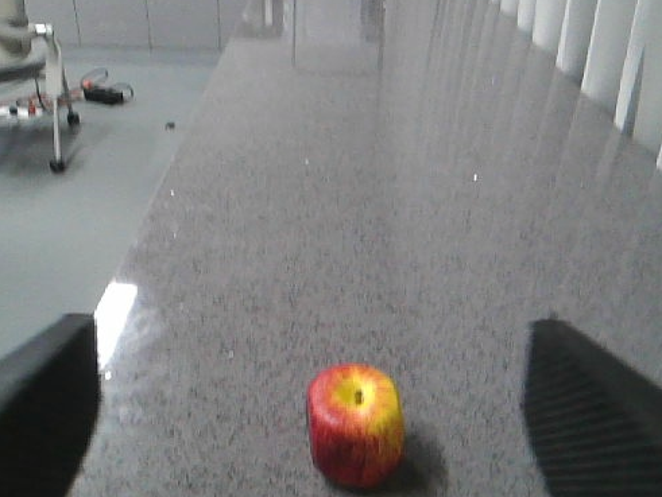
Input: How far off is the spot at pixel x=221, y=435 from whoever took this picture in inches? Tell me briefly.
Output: Approximately 20 inches.
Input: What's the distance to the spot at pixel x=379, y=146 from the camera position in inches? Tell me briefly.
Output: Around 38 inches.
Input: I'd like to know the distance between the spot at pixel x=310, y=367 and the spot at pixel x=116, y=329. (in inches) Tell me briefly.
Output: About 7 inches.
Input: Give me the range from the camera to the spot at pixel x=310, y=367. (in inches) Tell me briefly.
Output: Depth: 22 inches.
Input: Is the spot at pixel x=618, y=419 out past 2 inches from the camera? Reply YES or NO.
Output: YES
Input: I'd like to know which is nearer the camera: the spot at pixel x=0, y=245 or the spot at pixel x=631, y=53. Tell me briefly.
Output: That's the spot at pixel x=631, y=53.
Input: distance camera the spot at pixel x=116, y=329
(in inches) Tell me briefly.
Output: Maybe 23 inches.
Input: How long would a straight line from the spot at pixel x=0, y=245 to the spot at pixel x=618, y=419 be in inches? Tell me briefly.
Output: Estimated: 95 inches.
